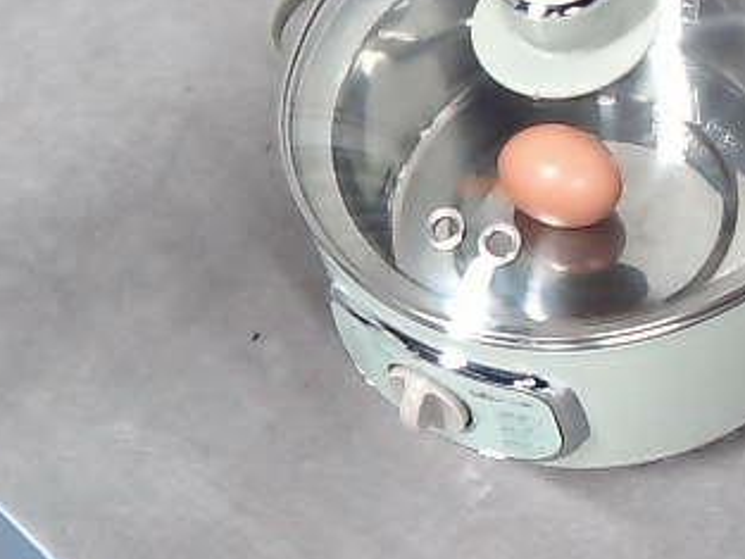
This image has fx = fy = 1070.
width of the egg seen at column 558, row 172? approximately 2.1 inches
